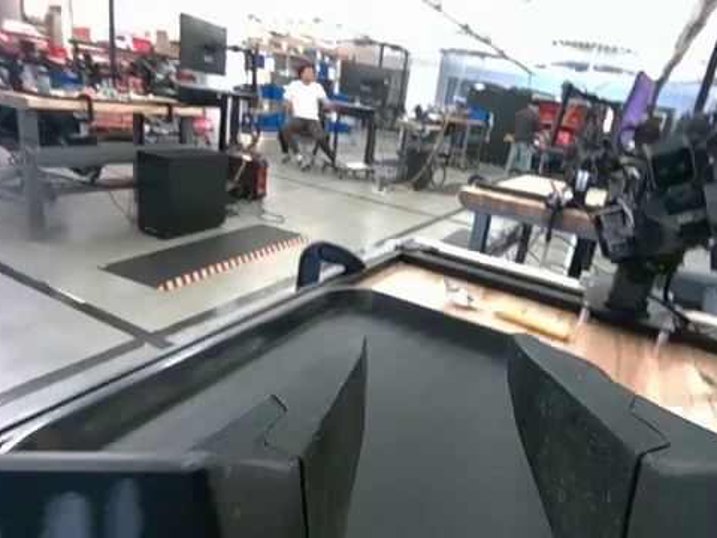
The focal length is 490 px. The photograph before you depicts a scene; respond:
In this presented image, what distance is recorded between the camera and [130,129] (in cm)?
357.0

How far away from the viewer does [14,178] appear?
368.9cm

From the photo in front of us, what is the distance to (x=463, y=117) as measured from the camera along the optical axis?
17.526ft

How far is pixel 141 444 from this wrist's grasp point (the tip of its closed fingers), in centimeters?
31.9

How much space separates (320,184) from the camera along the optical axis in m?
5.626

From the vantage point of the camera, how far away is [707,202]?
18.91 inches

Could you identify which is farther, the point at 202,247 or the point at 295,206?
the point at 295,206

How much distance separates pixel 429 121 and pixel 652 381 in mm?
5293

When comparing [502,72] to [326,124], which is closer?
[502,72]

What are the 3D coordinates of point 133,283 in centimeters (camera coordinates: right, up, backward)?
(-119.8, -7.7, -269.3)

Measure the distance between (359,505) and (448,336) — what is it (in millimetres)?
290

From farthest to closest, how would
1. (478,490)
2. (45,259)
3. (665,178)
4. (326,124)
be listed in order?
(326,124)
(45,259)
(665,178)
(478,490)

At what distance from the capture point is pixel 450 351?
21.22 inches

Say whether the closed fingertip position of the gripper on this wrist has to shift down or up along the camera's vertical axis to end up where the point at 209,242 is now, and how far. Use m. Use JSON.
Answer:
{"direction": "up", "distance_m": 0.200}

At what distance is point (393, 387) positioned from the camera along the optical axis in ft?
1.499

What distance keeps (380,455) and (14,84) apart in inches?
144.99

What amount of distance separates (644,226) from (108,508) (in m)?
0.607

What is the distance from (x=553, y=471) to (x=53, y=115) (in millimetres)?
3834

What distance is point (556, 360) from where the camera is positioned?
0.087 meters

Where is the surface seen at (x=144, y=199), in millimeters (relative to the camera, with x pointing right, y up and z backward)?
(-1444, 471, -3406)

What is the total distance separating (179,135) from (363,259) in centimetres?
351.3

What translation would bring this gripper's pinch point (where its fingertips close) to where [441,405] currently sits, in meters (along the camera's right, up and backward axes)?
(0.056, -0.104, -0.327)

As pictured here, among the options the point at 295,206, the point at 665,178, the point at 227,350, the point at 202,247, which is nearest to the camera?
the point at 227,350

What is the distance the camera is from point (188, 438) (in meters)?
0.365

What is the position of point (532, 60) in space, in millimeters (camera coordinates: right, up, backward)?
(1748, 2093, -4720)

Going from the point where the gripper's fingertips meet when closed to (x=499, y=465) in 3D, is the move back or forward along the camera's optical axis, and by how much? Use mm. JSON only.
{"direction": "forward", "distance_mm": 259}

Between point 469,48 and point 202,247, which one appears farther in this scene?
point 469,48
